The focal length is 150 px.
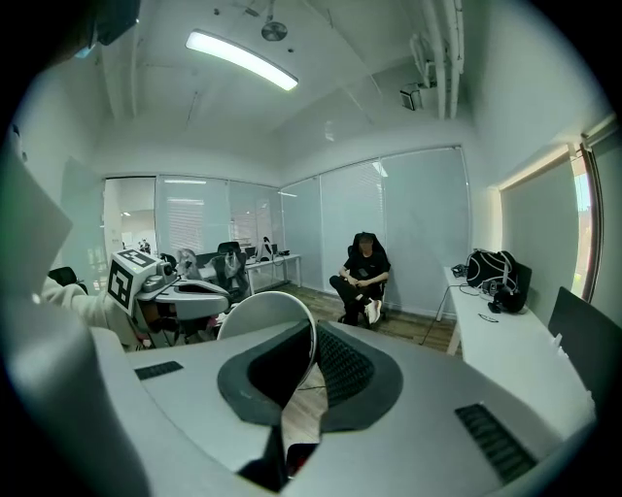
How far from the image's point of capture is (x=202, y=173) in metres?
1.976

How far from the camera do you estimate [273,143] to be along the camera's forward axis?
2.882 meters

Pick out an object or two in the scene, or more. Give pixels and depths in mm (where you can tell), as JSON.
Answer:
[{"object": "chair", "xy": [356, 240], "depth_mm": 2052}, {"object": "cup", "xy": [255, 325]}]

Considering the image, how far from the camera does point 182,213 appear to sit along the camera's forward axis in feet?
6.089

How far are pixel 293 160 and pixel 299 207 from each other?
1.063 m

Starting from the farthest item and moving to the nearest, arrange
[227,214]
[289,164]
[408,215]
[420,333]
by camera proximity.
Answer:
[289,164]
[227,214]
[408,215]
[420,333]

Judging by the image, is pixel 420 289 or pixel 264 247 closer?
pixel 420 289

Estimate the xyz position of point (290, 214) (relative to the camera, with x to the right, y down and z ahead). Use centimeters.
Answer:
(-56.0, -81.6, 316.6)

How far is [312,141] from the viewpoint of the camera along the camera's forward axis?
2.493 metres

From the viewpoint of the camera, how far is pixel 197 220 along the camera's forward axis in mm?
2062

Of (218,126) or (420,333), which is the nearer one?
(420,333)

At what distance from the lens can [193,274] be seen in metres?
1.050

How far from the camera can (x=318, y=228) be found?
2759mm

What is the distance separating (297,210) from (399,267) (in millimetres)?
2196

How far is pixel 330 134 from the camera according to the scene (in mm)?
2254

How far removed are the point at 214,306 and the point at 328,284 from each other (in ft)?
8.920

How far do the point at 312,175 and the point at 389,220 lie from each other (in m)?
1.658

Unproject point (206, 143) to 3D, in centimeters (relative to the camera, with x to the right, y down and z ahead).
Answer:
(-191.2, -189.7, 189.1)
